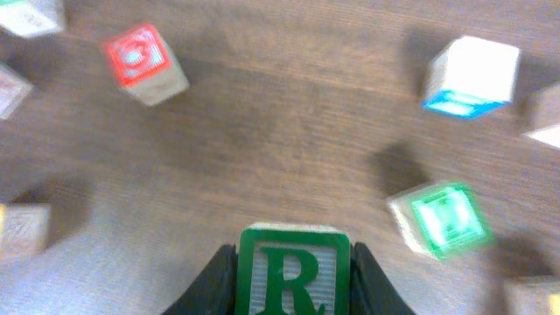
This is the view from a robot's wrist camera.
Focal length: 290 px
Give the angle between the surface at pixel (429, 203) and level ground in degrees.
6 degrees
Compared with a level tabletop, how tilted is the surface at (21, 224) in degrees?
87 degrees
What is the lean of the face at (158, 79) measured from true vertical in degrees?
3 degrees
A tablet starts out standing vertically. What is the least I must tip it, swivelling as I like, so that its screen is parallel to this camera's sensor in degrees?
80 degrees
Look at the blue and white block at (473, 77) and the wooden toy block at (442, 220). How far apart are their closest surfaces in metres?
0.05 m
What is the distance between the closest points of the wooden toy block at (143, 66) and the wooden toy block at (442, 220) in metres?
0.15 m
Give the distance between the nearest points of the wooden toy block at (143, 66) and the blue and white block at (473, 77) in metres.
0.15 m
